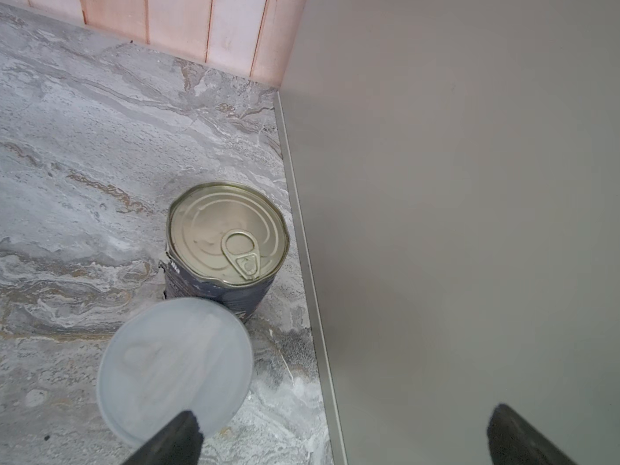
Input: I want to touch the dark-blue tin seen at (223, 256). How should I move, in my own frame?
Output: Left: 71 millimeters; up: 6 millimeters; forward: 101 millimeters
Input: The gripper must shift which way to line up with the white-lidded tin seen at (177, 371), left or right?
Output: Left
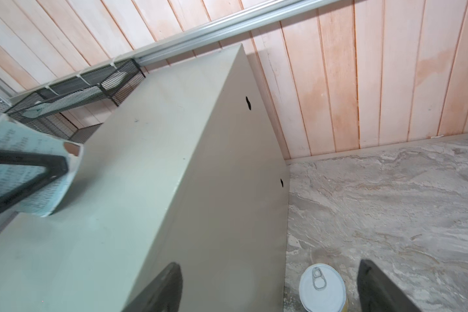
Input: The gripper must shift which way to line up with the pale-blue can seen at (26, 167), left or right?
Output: Left
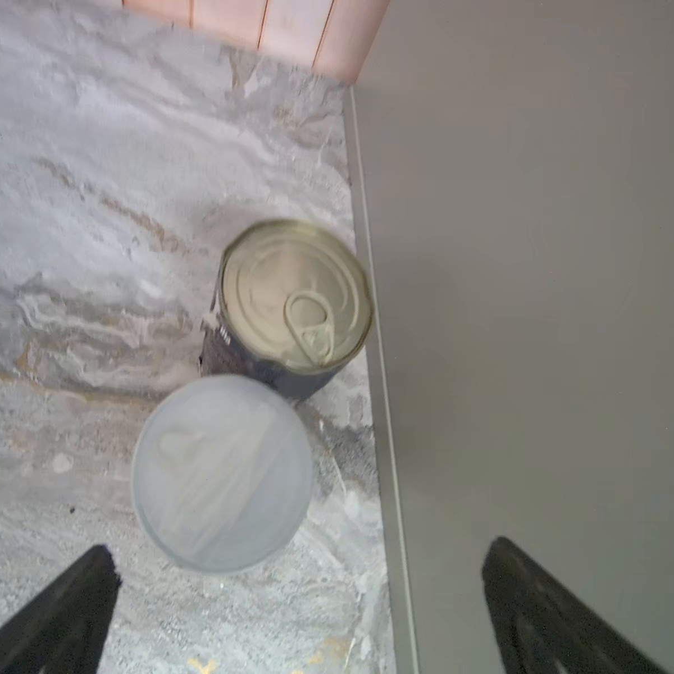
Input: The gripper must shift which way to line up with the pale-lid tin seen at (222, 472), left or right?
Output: Left
